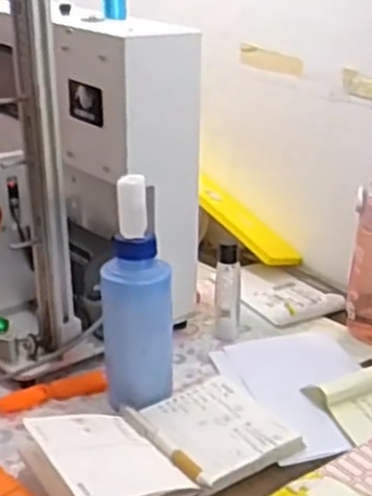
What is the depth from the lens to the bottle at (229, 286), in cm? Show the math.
Edge pixels: (228, 243), (227, 342)
Real span parallel to the image plane ≈ 11.6 cm
Span in the image = √((228 − 227)² + (342 − 243)²) = 99 px
Focal length ≈ 750 px
Depth = focal length × real span / span in the image = 750 × 11.6 / 99 = 87.9 cm
